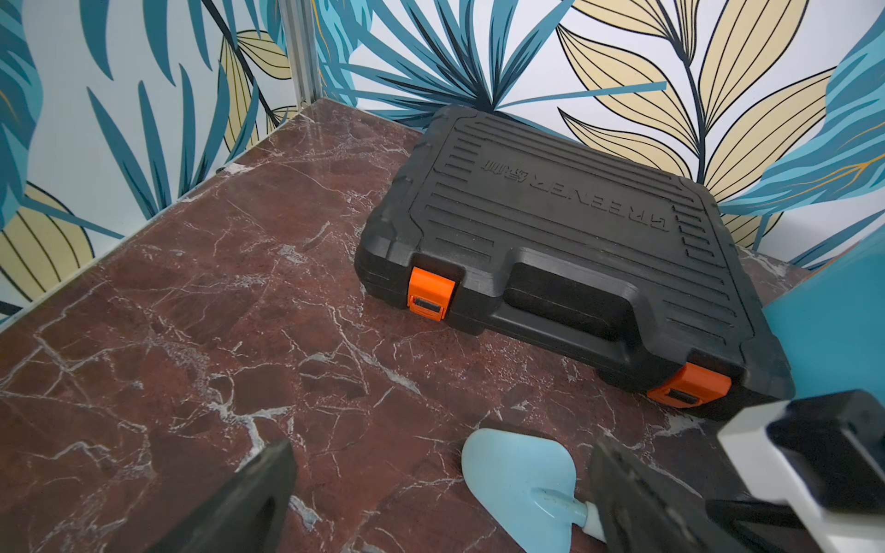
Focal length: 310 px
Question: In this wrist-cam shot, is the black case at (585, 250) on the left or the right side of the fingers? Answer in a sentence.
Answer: Relative to my fingers, the black case at (585, 250) is on my right.

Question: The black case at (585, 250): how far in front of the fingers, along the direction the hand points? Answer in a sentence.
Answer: Along where the gripper points, the separation between its tips and the black case at (585, 250) is 19.8cm.

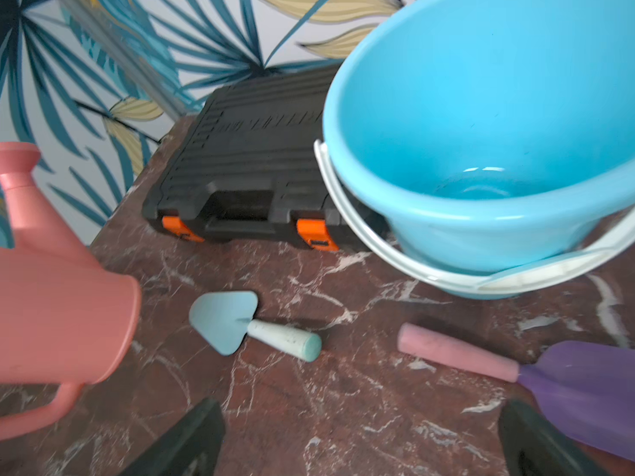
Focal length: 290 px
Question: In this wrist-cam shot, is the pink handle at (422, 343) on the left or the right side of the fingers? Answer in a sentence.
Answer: Relative to my fingers, the pink handle at (422, 343) is on my right.

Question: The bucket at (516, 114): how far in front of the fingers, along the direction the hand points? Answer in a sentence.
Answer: Along where the gripper points, the separation between its tips and the bucket at (516, 114) is 25.3cm.

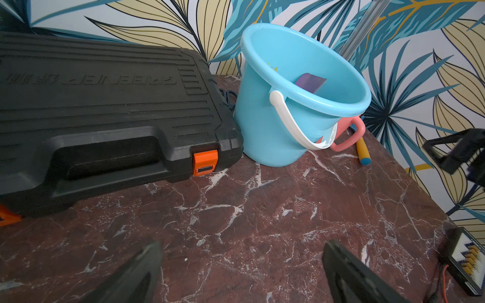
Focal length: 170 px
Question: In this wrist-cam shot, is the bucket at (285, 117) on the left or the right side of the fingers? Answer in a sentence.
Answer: Relative to my fingers, the bucket at (285, 117) is on my right.

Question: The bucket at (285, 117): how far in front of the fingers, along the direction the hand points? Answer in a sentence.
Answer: Along where the gripper points, the separation between its tips and the bucket at (285, 117) is 14.2cm.

